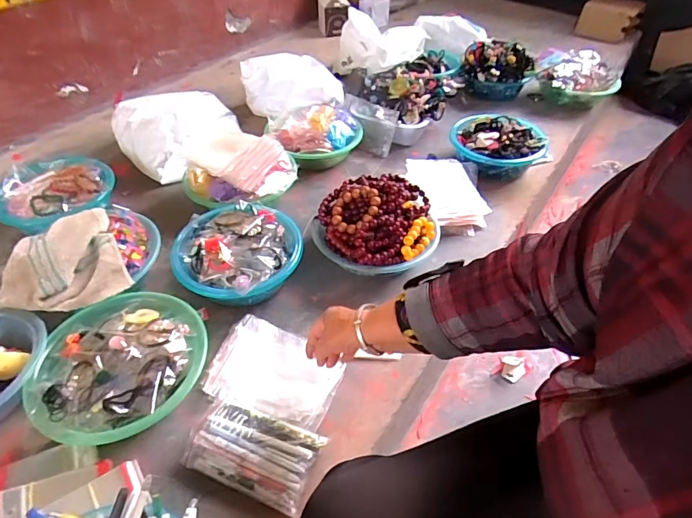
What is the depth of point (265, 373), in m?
0.67
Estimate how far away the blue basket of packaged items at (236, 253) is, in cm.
79.6
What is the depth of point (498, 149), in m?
1.03
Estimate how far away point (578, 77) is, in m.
1.25
